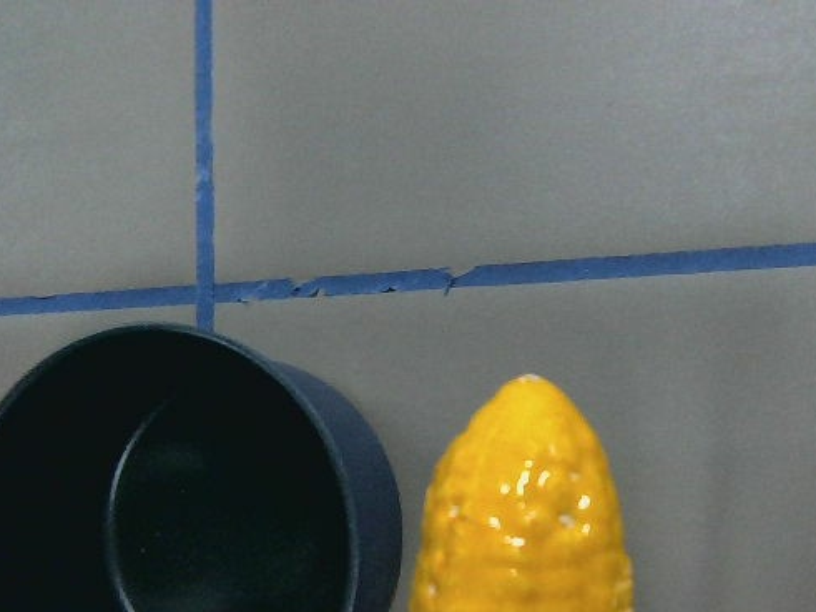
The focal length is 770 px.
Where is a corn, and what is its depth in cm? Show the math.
Position in the image: (521, 607)
Edges: (414, 587), (632, 587)
Apparent size = 632 − 414 = 218 px
True size ≈ 3.9 cm
Distance = focal length × true size ÷ apparent size = 770 × 3.9 ÷ 218 = 13.8 cm
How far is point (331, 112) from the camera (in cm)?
38.7
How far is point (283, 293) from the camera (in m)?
0.388
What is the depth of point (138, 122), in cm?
41.2
